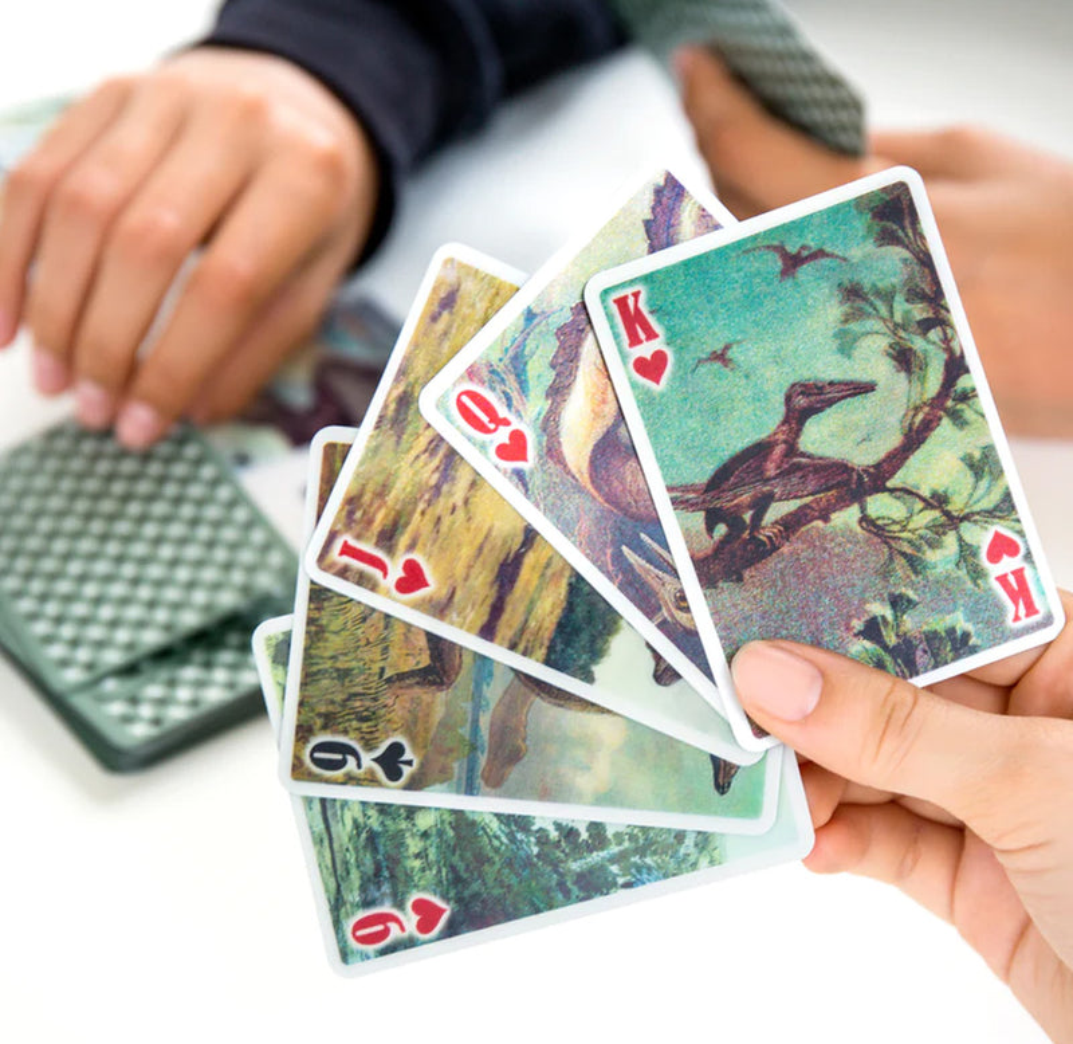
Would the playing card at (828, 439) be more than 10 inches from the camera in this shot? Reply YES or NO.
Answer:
YES
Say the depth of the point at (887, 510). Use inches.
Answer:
12.9 inches from the camera.
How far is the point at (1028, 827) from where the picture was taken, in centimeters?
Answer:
Maybe 32.5 centimeters.
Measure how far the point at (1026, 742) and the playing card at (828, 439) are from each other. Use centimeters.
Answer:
They're about 6.3 centimeters apart.
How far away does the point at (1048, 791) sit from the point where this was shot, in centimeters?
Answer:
Approximately 31.9 centimeters.
